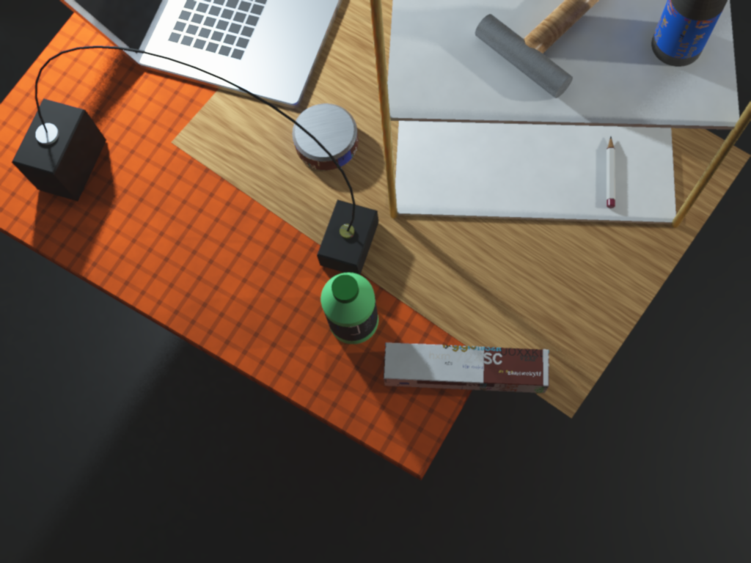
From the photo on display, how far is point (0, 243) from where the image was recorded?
1982 millimetres

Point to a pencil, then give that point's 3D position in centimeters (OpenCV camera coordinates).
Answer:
[610, 174], at (30.0, -13.6, 114.4)

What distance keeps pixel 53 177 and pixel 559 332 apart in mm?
658

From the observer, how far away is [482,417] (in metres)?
1.797

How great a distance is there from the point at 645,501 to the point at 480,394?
0.374m

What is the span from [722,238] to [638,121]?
1.096 meters

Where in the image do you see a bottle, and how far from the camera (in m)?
[350, 308], 1.011 m

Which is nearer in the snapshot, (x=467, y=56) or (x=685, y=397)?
(x=467, y=56)

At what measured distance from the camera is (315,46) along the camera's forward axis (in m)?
1.237

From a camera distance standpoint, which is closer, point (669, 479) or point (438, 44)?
point (438, 44)

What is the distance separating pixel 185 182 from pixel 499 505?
0.929 m

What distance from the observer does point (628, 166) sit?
1157 millimetres

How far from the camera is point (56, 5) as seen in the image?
2186mm

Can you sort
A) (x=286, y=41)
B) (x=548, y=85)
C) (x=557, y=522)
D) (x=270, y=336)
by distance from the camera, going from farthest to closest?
1. (x=557, y=522)
2. (x=286, y=41)
3. (x=270, y=336)
4. (x=548, y=85)

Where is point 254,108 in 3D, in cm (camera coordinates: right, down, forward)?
(-16.6, -23.6, 122.3)

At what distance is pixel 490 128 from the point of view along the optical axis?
1186 millimetres

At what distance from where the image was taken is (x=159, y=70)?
1243 millimetres

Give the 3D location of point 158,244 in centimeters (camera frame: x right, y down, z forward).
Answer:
(-28.2, -4.8, 116.5)

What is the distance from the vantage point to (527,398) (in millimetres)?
1805
